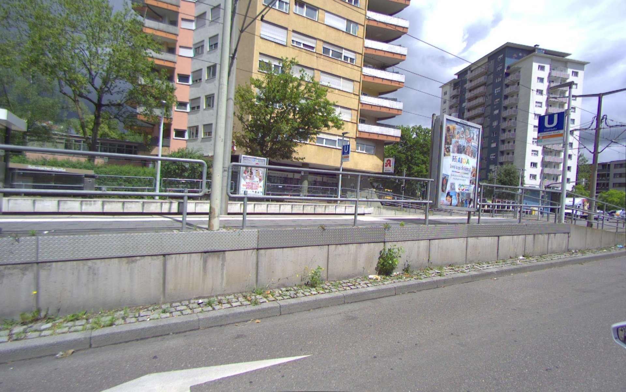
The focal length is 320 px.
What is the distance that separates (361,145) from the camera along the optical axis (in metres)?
35.4

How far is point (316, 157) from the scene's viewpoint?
30703 millimetres

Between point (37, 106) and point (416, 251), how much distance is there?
33438mm

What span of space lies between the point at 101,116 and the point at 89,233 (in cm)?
2771

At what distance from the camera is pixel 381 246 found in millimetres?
5718

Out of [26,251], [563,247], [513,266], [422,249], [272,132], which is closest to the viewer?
[26,251]

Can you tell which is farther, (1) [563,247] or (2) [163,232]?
(1) [563,247]

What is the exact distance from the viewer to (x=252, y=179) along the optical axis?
1598 centimetres

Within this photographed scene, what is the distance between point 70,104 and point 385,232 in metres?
35.2

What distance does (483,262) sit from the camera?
704cm

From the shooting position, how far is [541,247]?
8714mm

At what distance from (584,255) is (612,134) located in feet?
67.4

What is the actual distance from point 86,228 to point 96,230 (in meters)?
0.27

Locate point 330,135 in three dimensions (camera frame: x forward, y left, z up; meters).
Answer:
(31.46, -1.47, 5.93)

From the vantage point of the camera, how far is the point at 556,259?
7.99m

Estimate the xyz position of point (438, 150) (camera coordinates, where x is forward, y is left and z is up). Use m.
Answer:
(6.59, -2.52, 0.94)

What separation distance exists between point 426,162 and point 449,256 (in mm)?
1983

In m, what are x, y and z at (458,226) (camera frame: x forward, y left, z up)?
(6.93, -3.10, -0.58)

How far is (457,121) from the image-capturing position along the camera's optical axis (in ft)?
22.6

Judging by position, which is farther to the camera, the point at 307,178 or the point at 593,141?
the point at 307,178

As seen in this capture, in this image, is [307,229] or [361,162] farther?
[361,162]

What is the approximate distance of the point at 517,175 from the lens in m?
62.2

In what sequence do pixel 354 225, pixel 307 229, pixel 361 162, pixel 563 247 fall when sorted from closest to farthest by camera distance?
pixel 307 229, pixel 354 225, pixel 563 247, pixel 361 162
